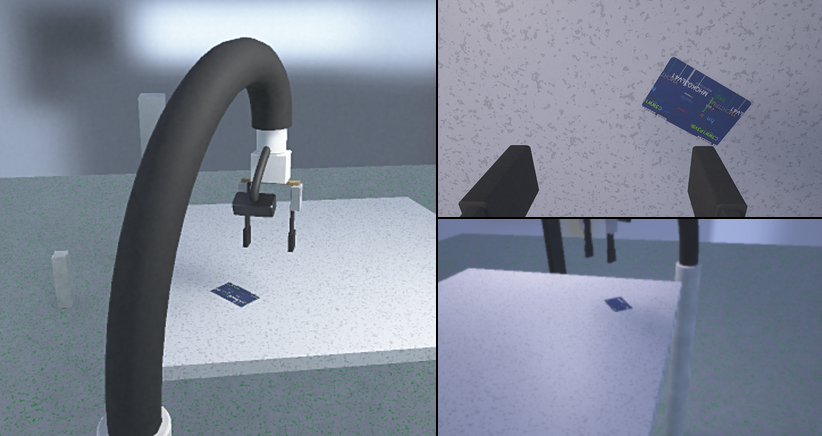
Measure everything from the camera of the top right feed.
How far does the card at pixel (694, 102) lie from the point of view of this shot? 0.215m
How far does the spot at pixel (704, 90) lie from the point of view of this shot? 0.211m
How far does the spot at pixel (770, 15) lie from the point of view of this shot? 0.186m
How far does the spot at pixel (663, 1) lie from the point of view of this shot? 0.185m
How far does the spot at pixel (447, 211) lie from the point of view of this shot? 0.278m
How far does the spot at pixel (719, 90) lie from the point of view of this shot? 0.210m
